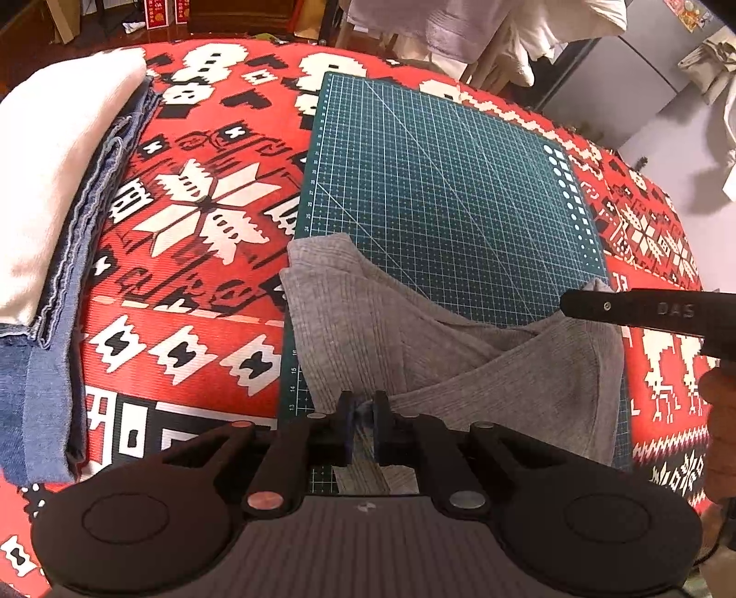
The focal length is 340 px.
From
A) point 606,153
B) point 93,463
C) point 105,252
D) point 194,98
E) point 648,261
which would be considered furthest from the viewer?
point 606,153

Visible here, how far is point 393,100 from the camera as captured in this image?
0.275 metres

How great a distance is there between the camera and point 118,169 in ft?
0.580

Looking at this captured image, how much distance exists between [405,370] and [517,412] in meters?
0.076

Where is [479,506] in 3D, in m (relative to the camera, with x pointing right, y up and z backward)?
(0.021, -0.035, -0.055)

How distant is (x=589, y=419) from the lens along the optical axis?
198 millimetres

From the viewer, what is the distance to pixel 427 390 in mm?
175

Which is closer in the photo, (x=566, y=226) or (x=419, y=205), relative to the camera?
(x=419, y=205)

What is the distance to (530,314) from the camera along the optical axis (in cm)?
23.3

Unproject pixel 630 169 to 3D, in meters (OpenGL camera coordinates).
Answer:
(0.423, 0.244, -0.388)

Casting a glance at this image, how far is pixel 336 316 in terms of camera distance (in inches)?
6.99

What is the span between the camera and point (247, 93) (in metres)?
0.238

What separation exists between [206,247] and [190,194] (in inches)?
1.78

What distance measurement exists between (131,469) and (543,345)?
0.230 metres

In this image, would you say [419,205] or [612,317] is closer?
[612,317]

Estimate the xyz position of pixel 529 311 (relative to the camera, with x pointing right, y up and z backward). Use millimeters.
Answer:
(120, 7, -234)

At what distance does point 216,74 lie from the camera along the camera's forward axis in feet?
0.784

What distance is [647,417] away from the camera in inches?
9.51

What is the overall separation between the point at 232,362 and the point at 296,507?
13.3cm

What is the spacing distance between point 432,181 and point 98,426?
284 millimetres

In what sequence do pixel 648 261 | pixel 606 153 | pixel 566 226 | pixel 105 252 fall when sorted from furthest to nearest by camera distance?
pixel 606 153 → pixel 648 261 → pixel 566 226 → pixel 105 252

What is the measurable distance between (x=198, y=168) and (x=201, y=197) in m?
0.028

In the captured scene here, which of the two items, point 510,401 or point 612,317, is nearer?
point 612,317
